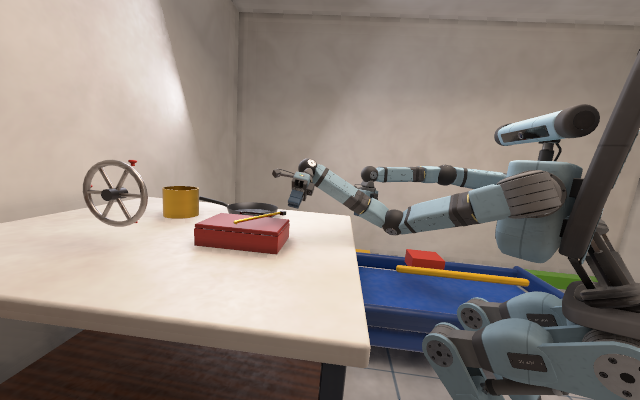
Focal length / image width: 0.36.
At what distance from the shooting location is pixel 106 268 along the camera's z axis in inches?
24.30

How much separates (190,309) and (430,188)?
2.916m

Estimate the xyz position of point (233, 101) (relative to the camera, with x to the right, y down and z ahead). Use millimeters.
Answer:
(-1011, -1151, 2859)

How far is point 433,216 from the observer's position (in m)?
0.797

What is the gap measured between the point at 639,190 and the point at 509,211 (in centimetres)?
365.2

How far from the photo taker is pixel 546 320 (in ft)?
2.981

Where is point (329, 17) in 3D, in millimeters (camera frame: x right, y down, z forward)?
(106, -2031, 2723)

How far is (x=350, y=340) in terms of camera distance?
1.426 ft

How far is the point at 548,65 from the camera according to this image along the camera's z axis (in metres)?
2.610

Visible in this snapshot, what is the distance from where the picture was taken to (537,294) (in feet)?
3.198

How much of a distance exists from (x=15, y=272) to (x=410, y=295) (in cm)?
182.2

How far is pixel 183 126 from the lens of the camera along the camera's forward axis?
201.4 cm

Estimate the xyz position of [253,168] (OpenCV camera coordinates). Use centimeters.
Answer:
(-83.3, -39.5, 306.5)

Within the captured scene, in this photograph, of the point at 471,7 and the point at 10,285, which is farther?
the point at 471,7

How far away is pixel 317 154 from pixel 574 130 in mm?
2453

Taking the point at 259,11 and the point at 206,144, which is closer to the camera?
the point at 206,144

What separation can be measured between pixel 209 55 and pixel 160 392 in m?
2.527

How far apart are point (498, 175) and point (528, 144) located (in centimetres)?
235.2

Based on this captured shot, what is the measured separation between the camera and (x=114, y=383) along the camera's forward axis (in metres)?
0.914

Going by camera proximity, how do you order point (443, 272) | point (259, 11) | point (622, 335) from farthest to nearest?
point (259, 11)
point (443, 272)
point (622, 335)

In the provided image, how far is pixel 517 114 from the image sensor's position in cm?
271.0

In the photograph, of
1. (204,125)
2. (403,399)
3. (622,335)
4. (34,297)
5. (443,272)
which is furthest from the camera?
(204,125)

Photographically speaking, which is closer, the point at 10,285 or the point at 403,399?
the point at 10,285
